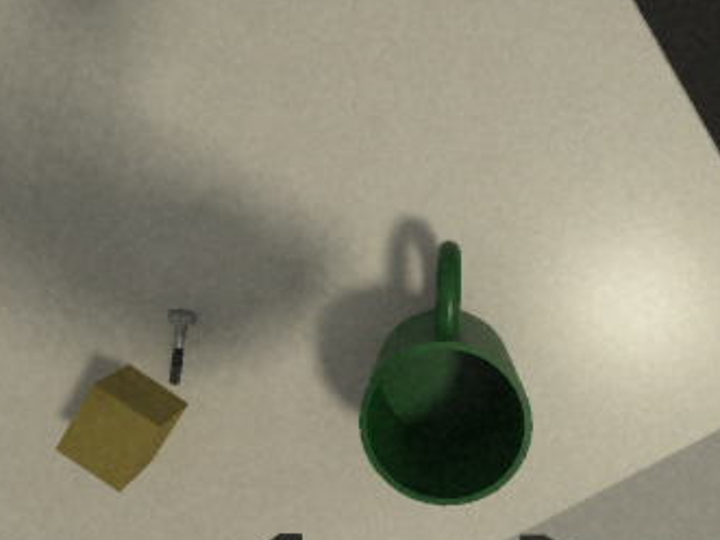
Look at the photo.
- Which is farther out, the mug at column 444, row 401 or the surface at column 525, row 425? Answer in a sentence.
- Depth comparison of the mug at column 444, row 401 and the surface at column 525, row 425: the farther is the mug at column 444, row 401.
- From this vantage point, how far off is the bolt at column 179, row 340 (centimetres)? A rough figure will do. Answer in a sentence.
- Along the camera's viewing axis, the bolt at column 179, row 340 is 35 cm out.
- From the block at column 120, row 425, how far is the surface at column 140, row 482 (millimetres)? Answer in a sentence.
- Between the block at column 120, row 425 and the surface at column 140, row 482, the distance is 62 mm.
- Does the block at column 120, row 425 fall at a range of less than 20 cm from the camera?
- No.
